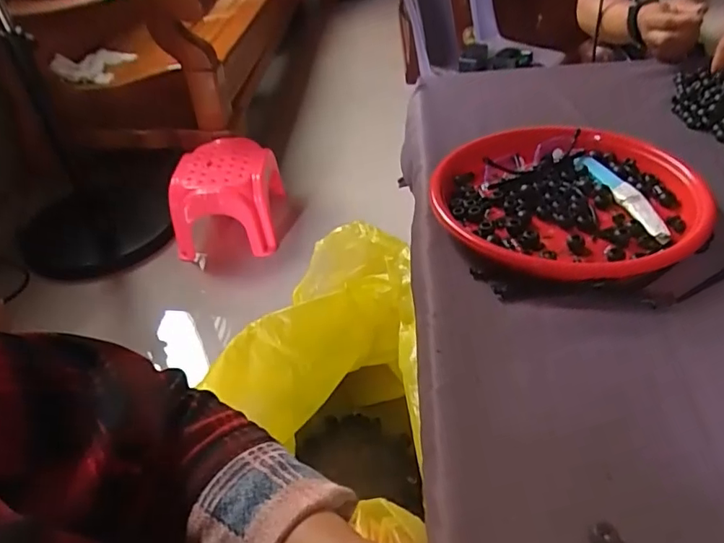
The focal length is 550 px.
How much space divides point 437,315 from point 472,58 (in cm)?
142.8

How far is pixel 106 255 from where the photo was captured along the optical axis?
1.304 m

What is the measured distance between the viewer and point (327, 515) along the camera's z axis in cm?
26.6

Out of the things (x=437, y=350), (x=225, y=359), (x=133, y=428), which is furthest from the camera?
(x=225, y=359)

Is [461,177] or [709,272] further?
[461,177]

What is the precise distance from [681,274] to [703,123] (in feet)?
1.061

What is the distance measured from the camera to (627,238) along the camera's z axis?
508 millimetres

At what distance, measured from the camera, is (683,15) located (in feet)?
2.647

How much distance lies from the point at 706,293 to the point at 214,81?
126.1 centimetres

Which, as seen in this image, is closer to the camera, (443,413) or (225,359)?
(443,413)

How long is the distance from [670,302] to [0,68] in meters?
1.239

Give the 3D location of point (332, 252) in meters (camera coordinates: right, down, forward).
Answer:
(-0.040, -0.026, 0.741)

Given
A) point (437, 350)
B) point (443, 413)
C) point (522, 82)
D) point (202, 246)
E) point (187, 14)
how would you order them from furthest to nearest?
point (202, 246) > point (187, 14) > point (522, 82) > point (437, 350) > point (443, 413)

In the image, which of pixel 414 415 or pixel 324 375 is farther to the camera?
pixel 324 375

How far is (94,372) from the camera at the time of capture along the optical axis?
0.282 m

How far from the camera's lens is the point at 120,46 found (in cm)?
150.5

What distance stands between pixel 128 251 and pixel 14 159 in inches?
11.99

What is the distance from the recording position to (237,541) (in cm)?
26.4

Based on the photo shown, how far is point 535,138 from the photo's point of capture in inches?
24.79

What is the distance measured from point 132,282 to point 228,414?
136.6cm

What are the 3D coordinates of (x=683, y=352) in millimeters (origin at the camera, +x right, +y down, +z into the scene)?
(238, 60, 406)

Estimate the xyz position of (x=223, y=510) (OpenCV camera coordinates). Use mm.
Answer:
(-69, 119, 273)

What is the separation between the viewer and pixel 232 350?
59.9 centimetres
